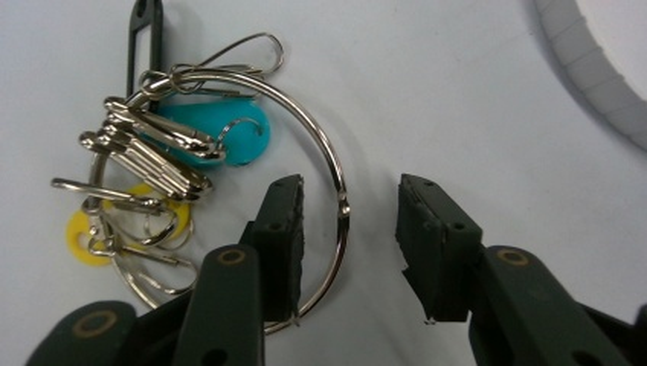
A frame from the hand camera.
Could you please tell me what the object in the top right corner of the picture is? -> It is part of a round white object with a ridged outer edge, though only a portion of it is visible.
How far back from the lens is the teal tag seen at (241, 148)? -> 4.4 inches
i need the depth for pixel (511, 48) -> 4.4 inches
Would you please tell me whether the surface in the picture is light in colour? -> Yes, the surface is a pale whitish grey.
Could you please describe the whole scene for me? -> A large metal ring lies on a pale surface, with metal clips or pins and some teal and yellow pieces gathered along its left side. Two dark gripper fingers reach in from the bottom, on either side of the ring's right edge. Part of a round white object shows in the top right corner.
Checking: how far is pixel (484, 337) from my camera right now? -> 2.4 inches
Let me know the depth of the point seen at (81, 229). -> 4.6 inches
